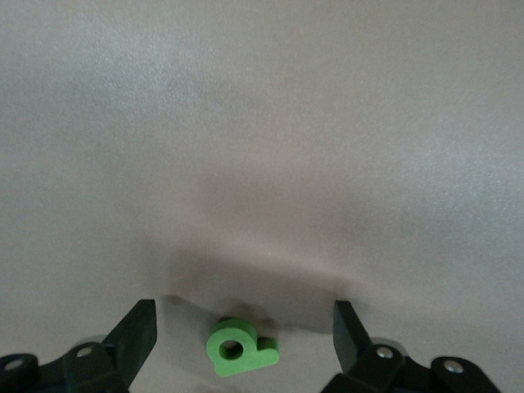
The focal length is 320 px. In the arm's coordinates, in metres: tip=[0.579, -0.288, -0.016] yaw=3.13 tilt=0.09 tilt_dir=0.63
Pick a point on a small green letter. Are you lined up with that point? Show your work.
Small green letter: pixel (242, 346)
Spot straight below the gripper: (244, 319)
Gap right in the image ~ 0.000 m
Gap up in the image ~ -0.009 m
Image right, in the arm's axes = (cos(yaw), sin(yaw)) = (cos(3.13), sin(3.13)) = (-1.000, 0.012)
Image up, in the arm's axes = (-sin(yaw), cos(yaw)) = (-0.012, -1.000)
Move = gap right * image right + gap up * image up = 0.000 * (-1.000, 0.012) + (-0.009) * (-0.012, -1.000) = (0.000, 0.009) m
Goal = tip + move = (0.579, -0.288) + (0.000, 0.009) = (0.579, -0.279) m
Length of the move = sqrt(0.000**2 + 0.009**2) = 0.009 m
Lined up (within 0.02 m)? 0.009 < 0.02, so yes
